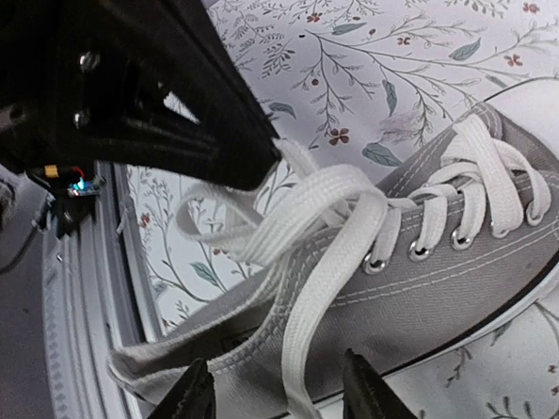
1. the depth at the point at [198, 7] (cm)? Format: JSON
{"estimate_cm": 8.5}
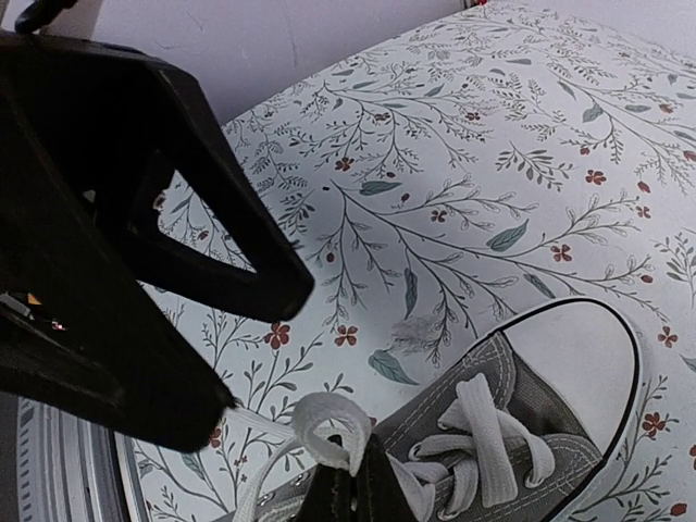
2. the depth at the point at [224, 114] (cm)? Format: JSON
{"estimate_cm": 52.4}
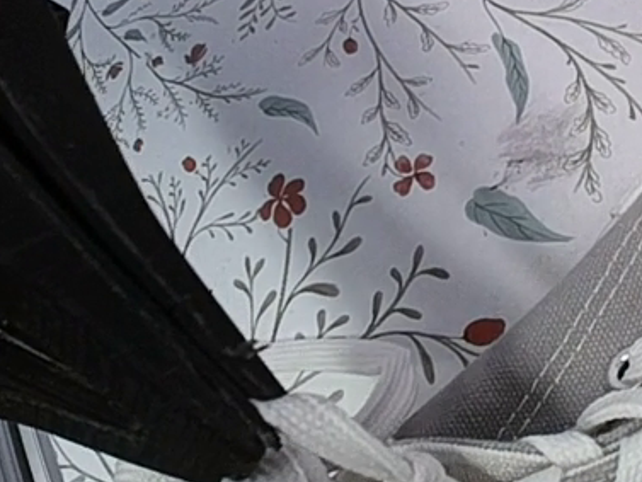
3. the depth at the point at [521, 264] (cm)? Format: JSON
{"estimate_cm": 15.1}
